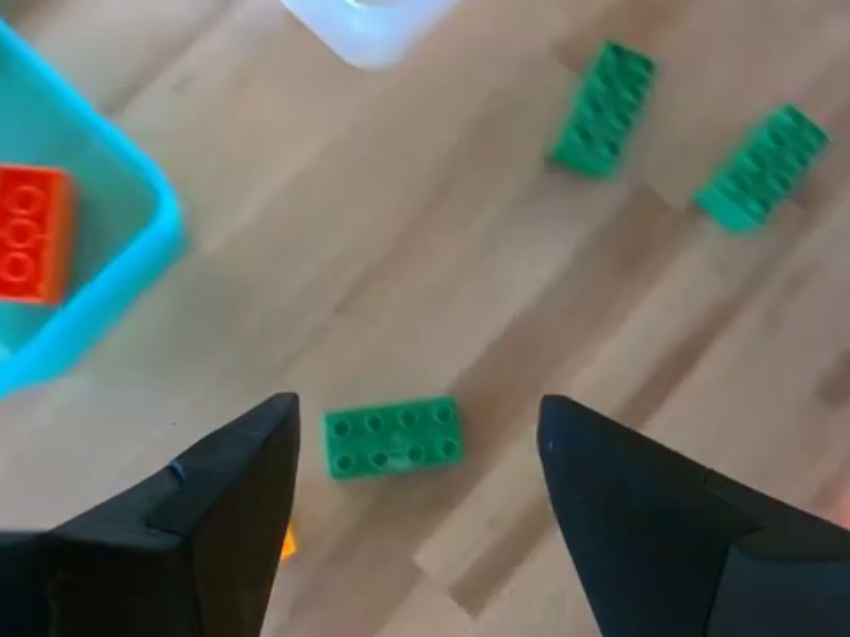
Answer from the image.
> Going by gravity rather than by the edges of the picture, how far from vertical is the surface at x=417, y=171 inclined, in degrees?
around 90°
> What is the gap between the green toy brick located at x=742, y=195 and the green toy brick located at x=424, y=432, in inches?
around 6.6in
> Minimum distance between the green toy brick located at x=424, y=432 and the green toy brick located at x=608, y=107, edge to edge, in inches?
around 5.3in
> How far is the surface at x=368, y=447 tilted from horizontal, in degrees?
around 2°
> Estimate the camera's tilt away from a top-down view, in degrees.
around 9°
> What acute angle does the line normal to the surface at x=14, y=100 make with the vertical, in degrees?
around 1°
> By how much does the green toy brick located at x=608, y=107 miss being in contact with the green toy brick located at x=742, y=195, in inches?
around 1.8in
